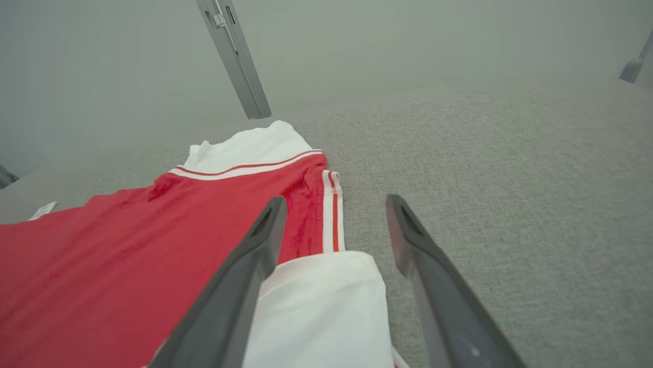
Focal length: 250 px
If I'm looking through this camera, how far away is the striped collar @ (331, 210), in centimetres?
19.8

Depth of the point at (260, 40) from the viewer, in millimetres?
578

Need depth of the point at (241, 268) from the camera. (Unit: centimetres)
7.2

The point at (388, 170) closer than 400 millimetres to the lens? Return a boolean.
True

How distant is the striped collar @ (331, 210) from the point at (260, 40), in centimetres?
54.2

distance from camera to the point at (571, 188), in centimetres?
17.8

